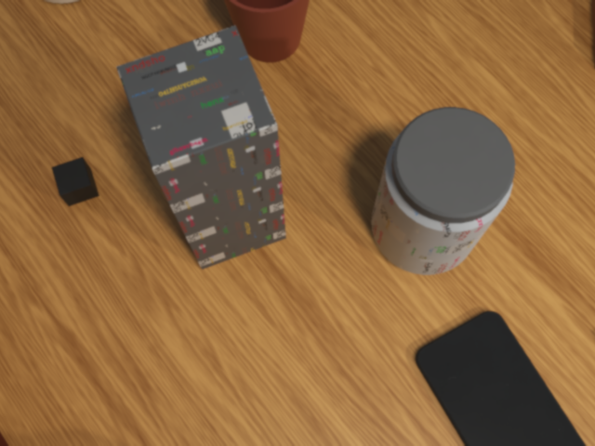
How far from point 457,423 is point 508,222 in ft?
0.545

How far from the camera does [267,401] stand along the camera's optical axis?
0.566 m

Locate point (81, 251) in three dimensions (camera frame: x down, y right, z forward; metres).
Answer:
(0.023, -0.175, 0.605)

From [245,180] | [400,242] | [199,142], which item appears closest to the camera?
[199,142]

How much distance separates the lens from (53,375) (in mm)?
573

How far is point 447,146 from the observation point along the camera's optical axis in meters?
0.484

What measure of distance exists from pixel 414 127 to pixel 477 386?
0.205m

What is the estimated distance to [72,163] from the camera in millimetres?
601

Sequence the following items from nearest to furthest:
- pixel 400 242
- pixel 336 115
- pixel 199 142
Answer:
pixel 199 142
pixel 400 242
pixel 336 115

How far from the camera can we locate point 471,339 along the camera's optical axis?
22.50 inches

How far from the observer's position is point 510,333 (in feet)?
1.880

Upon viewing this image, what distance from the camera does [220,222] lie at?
1.693ft

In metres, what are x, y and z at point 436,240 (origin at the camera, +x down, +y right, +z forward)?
(0.012, 0.093, 0.506)

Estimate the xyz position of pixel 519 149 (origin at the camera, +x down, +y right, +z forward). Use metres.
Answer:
(-0.062, 0.184, 0.630)

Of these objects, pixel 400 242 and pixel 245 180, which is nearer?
pixel 245 180

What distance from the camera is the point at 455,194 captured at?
1.553ft

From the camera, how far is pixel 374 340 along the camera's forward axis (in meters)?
0.580

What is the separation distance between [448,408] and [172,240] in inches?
9.87

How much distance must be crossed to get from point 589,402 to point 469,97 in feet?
0.867

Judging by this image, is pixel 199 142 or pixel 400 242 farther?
pixel 400 242

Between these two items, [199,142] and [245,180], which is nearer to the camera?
[199,142]

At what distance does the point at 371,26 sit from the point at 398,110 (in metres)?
0.085

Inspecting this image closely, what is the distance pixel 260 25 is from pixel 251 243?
0.172m
